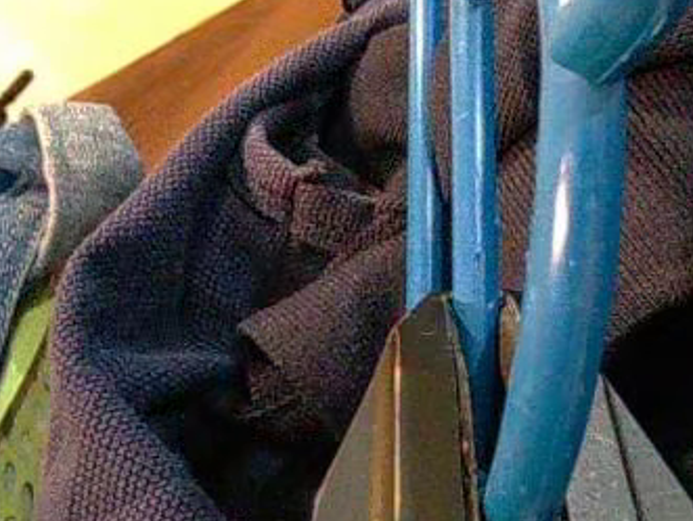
### Say the depth of point <300, 266>.
164 millimetres

### Report the depth value at point <216, 189>.
172 millimetres

### Can you tell if point <237, 183> is closer to the camera than point <361, 360>? True or false?
false

